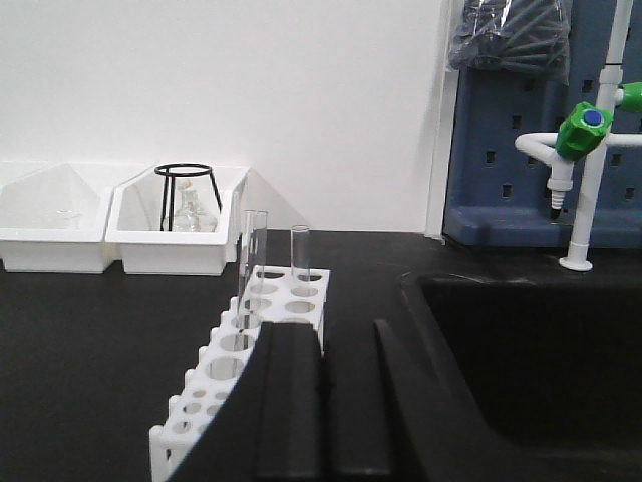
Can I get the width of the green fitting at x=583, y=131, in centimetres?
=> About 3.9 cm
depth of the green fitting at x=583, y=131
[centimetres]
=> About 48.5 cm
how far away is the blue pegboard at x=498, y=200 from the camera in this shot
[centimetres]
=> About 83.8 cm
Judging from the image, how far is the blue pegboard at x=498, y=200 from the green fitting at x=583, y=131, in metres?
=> About 0.359 m
